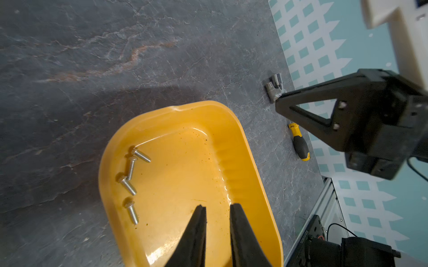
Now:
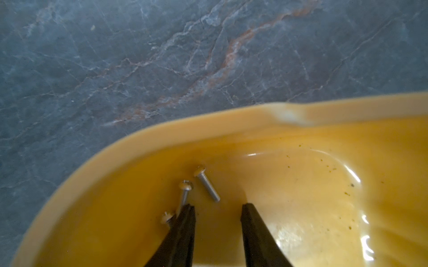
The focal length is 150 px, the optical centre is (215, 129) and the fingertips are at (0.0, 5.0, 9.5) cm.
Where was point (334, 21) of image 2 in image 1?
[182, 52]
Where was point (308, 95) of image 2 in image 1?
[175, 80]
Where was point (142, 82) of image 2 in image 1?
[72, 58]
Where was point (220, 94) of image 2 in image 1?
[130, 73]
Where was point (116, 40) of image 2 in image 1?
[44, 27]
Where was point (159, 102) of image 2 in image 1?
[88, 72]
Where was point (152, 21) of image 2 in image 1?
[77, 23]
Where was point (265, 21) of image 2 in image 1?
[151, 44]
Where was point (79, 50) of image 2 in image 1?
[1, 24]
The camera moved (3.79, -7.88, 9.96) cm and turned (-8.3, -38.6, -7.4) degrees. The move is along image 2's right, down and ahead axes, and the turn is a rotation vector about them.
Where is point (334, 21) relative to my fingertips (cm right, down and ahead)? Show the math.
Same point in image 1: (182, 52)
Lens distortion: small, but non-square pixels can throw off triangulation
Depth by eye ≈ 10.8 cm
Right of the camera ≈ 8.6 cm
Down from the camera ≈ -7.4 cm
Offset = (right, down, depth) - fingertips = (8.6, -7.4, 10.8) - (0.0, 5.0, 9.5) = (8.6, -12.4, 1.3) cm
Between the fingers? no
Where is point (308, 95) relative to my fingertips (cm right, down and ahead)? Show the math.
Same point in image 1: (175, 80)
Lens distortion: small, but non-square pixels can throw off triangulation
Depth by eye ≈ 10.5 cm
Right of the camera ≈ 6.5 cm
Down from the camera ≈ -2.2 cm
Offset = (right, down, depth) - fingertips = (6.5, -2.2, 10.5) - (0.0, 5.0, 9.5) = (6.5, -7.2, 1.0) cm
Between the fingers? no
